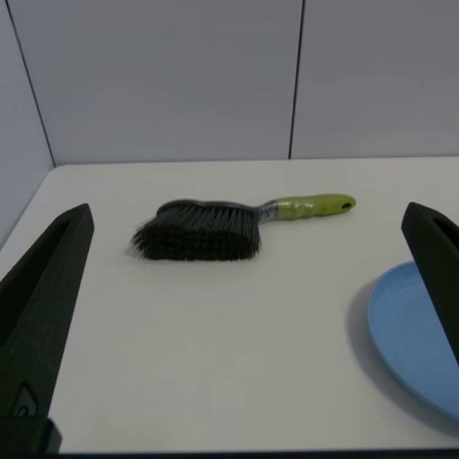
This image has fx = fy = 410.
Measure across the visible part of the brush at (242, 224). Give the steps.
Real size ≈ 7.0 cm
Endpoints: (242, 205), (244, 258)
Size in the image = √((244 − 242)² + (258 − 205)²) = 53 px
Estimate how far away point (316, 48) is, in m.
0.596
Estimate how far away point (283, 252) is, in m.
0.517
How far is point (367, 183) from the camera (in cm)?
64.3
